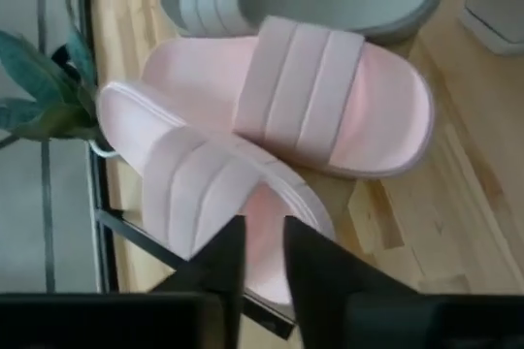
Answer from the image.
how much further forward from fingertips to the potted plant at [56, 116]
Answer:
24.1 cm
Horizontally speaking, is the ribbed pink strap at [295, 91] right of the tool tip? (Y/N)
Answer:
Y
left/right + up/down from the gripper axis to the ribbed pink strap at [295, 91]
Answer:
Right by 2.5 cm, then up by 3.8 cm
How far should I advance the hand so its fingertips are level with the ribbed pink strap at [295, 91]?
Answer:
11.3 cm
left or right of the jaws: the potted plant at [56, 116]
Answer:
Left
